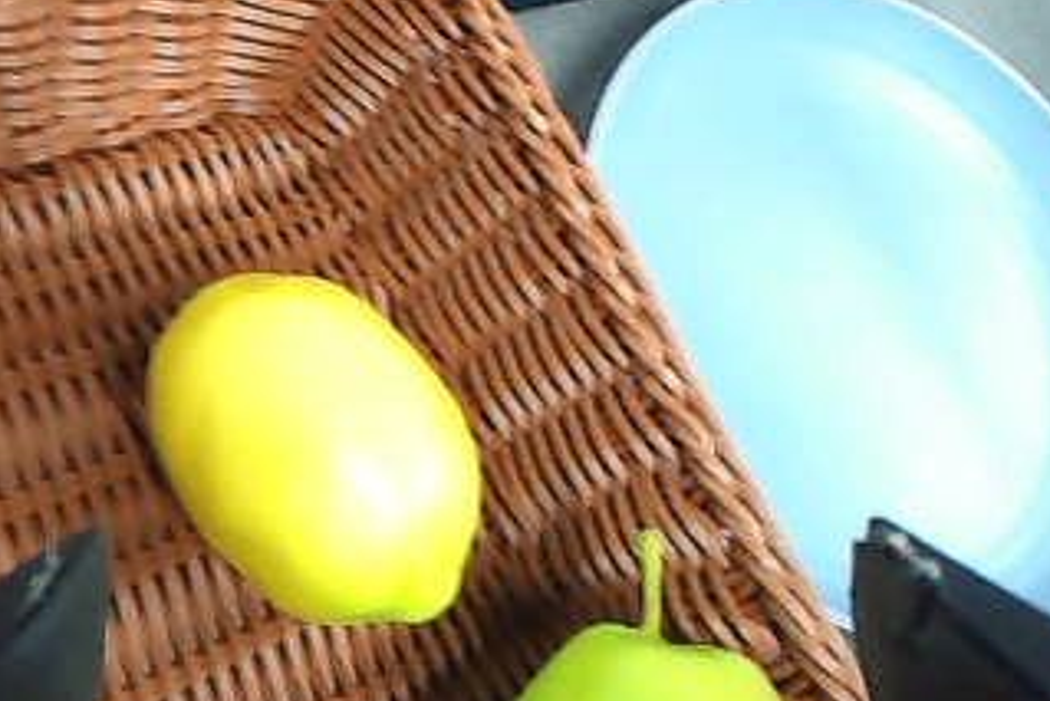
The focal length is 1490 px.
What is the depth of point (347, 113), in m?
0.362
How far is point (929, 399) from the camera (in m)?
0.437
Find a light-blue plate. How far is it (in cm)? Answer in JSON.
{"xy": [903, 271], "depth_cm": 45.2}
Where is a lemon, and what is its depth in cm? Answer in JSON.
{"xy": [311, 436], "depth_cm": 28.2}
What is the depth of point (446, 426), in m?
0.294
